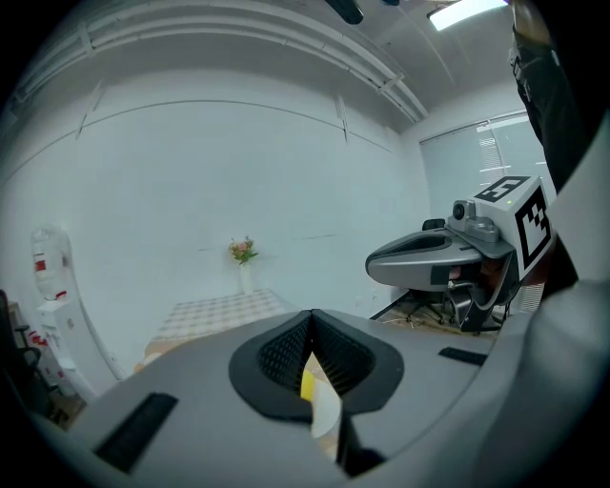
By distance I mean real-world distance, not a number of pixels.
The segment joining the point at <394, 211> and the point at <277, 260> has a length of 5.1 feet.
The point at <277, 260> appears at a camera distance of 3.2 feet.
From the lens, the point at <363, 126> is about 4.7 feet away.
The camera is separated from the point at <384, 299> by 5.1 feet.
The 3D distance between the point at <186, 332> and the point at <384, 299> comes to 6.2 feet.
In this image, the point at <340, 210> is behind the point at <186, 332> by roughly 2.6 feet.
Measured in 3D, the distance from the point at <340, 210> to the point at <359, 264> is 1.8 feet.
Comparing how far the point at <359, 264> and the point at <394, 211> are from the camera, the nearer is the point at <359, 264>.
